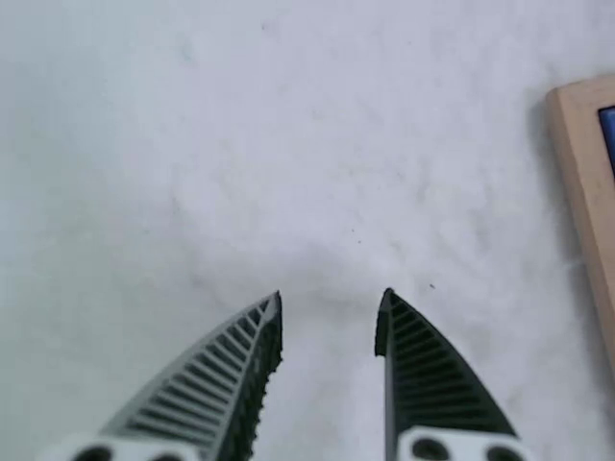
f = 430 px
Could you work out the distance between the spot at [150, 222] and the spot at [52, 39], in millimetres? 73 millimetres.
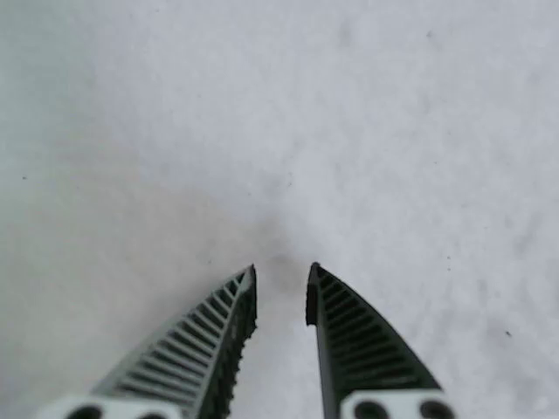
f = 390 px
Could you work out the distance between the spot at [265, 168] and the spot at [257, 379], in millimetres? 76 millimetres.
